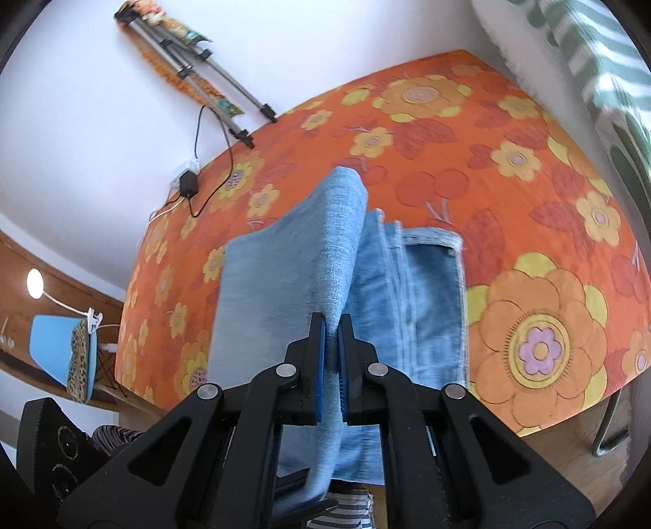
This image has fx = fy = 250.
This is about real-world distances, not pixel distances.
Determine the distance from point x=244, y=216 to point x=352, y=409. 40.2 cm
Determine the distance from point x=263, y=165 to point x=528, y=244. 45.9 cm
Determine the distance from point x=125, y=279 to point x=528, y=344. 183.3 cm
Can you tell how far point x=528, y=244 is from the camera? 18.4 cm
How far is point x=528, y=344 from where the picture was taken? 15.3 cm
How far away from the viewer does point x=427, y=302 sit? 19.0 cm
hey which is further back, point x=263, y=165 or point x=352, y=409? Point x=263, y=165
